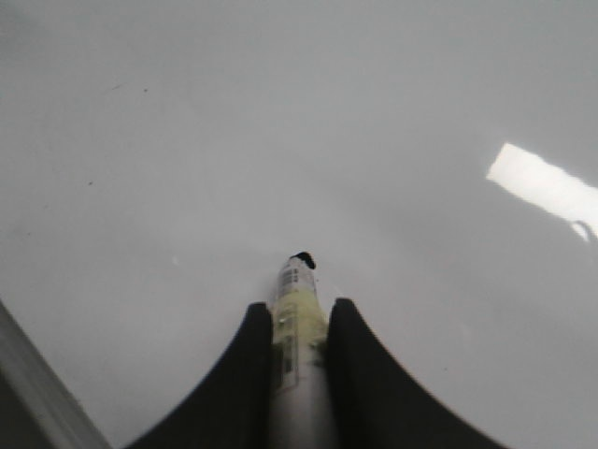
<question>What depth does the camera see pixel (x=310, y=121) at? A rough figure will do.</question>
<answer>Estimated at 0.22 metres.</answer>
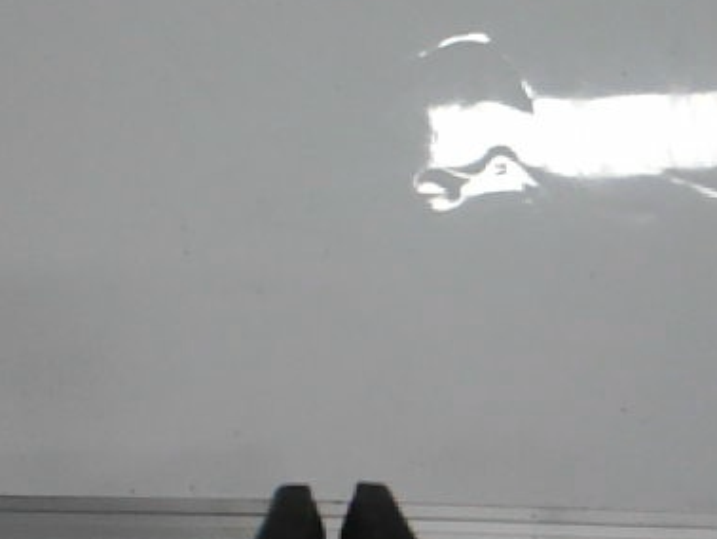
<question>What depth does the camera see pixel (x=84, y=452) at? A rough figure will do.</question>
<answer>Estimated at 0.18 metres.</answer>
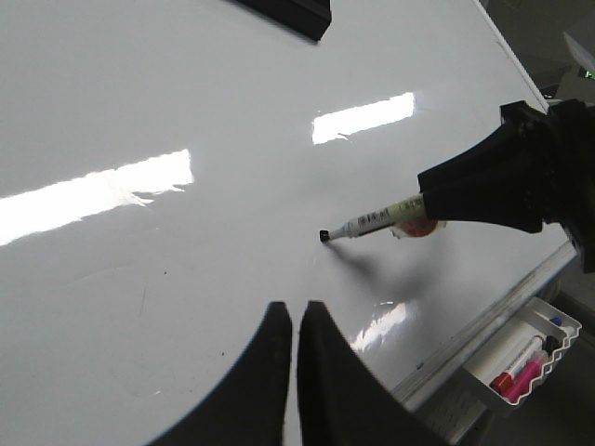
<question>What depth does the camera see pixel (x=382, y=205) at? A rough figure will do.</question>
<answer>Estimated at 0.41 metres.</answer>
